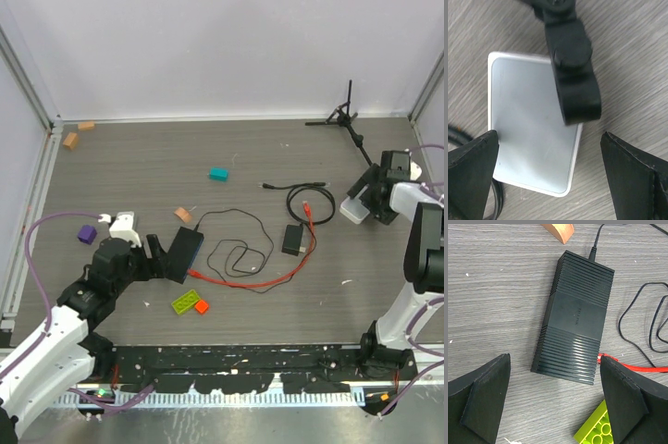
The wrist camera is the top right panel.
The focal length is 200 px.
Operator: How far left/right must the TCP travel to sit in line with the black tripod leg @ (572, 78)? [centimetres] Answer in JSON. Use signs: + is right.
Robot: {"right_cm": 1.3}
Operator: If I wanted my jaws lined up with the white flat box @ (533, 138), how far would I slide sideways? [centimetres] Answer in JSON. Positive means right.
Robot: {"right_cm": -1.2}
